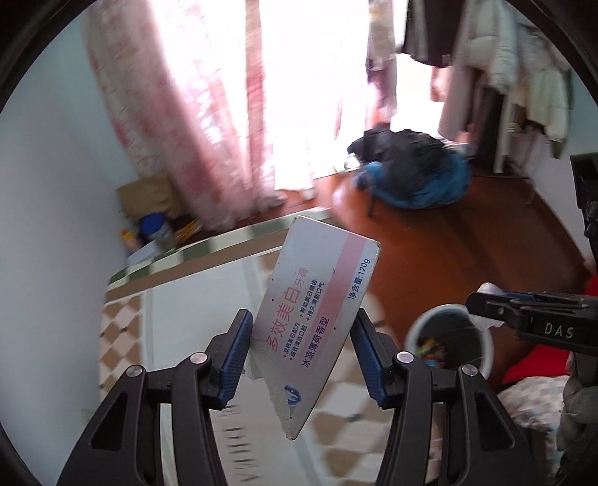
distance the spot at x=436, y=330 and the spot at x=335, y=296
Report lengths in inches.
about 25.0 in
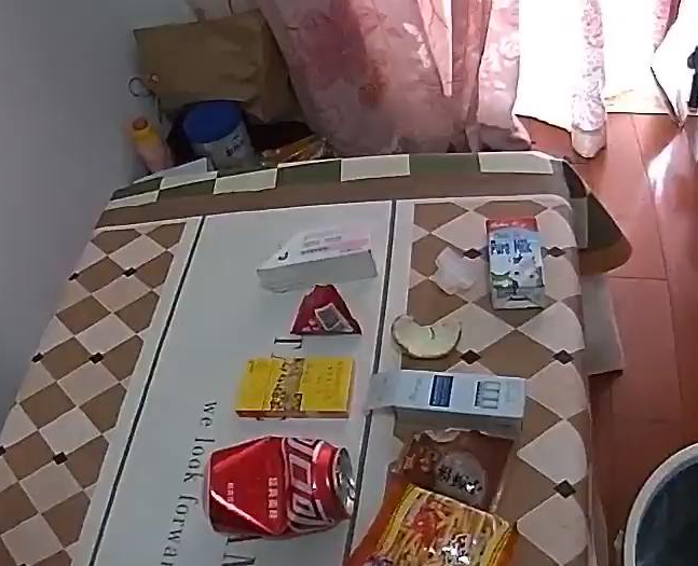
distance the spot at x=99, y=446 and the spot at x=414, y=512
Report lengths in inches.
about 12.3 in
